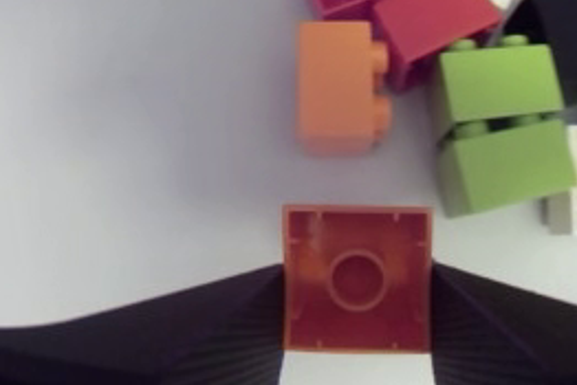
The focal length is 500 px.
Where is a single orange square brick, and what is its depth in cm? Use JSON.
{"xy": [355, 269], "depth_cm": 10.2}
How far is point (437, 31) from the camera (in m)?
0.13
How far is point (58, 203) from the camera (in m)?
0.15
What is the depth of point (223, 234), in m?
0.15
